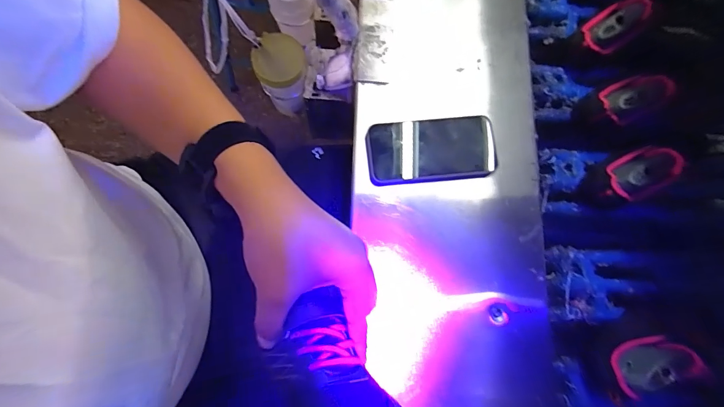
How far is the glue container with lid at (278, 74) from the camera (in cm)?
57.9
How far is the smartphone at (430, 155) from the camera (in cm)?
46.8
